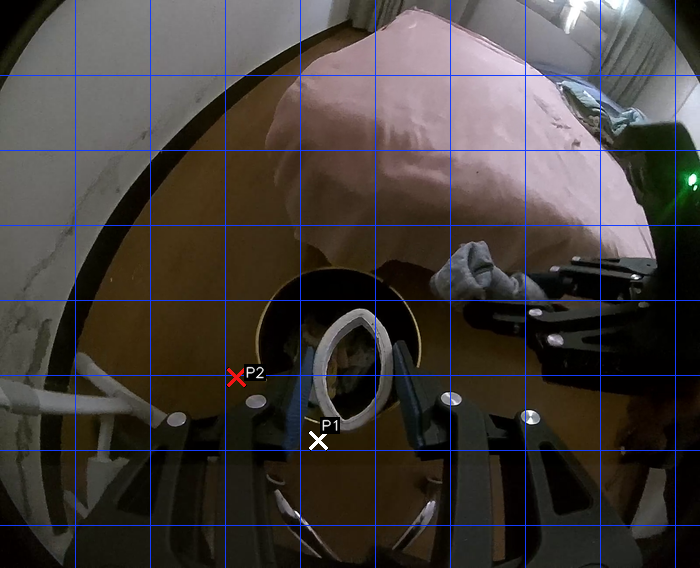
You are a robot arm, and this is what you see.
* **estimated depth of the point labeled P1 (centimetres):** 53.7
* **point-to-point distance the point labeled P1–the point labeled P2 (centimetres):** 23.9
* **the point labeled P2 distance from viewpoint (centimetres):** 56.1
